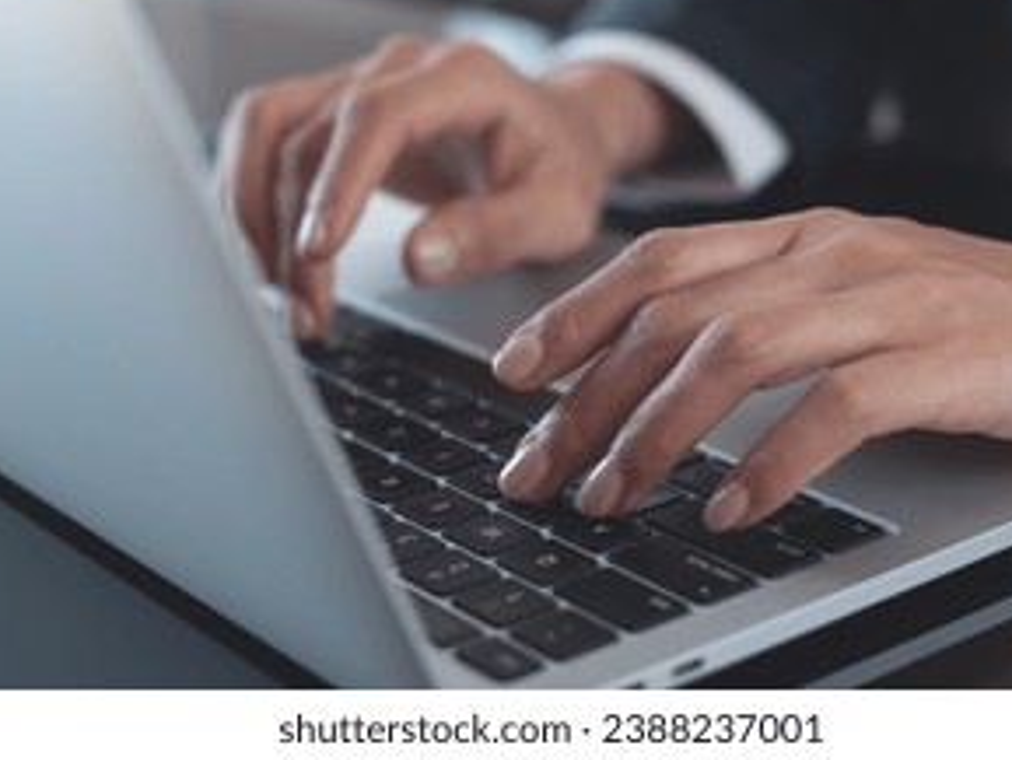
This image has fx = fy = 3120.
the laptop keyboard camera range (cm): 107
